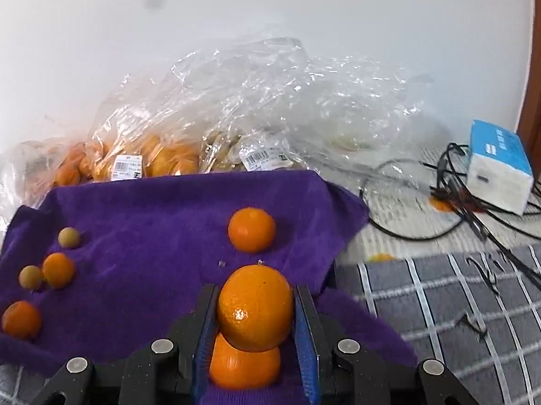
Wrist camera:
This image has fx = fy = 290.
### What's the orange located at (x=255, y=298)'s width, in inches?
1.1 in

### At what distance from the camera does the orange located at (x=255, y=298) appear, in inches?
4.0 in

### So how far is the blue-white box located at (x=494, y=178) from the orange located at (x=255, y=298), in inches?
12.5 in

